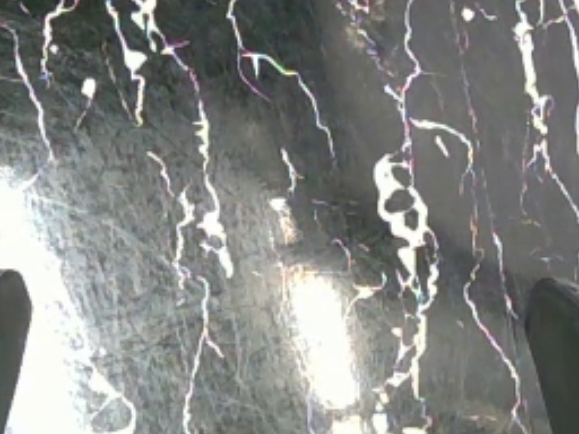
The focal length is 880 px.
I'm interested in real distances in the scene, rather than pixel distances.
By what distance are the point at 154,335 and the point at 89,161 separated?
70 mm

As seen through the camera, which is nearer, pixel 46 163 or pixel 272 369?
pixel 46 163

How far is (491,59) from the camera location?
421 mm

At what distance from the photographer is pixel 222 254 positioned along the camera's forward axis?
1.147 feet

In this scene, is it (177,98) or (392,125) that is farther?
(392,125)

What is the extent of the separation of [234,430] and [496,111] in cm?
19.5

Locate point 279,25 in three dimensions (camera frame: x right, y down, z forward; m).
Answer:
(-0.004, -0.079, 0.361)

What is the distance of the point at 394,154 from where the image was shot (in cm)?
39.2

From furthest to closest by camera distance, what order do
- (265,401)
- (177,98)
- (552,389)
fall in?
(265,401)
(177,98)
(552,389)

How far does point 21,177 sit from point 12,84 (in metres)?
0.033

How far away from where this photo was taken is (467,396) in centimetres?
41.7

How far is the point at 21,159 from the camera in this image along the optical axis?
30.8 centimetres

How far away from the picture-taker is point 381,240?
0.389 metres

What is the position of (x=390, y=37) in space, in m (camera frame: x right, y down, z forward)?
(0.045, -0.080, 0.390)

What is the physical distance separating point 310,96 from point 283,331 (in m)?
0.098

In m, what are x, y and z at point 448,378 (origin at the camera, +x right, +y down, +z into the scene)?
(0.074, 0.074, 0.411)

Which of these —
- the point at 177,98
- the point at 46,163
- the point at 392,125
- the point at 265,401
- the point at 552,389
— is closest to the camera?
the point at 552,389

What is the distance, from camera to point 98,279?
0.324 m

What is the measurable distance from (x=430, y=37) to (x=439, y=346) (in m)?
0.142

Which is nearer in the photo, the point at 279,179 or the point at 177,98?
the point at 177,98

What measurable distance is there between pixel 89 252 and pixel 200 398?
73 mm

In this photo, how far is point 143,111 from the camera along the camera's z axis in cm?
33.1

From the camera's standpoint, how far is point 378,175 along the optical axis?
388 millimetres
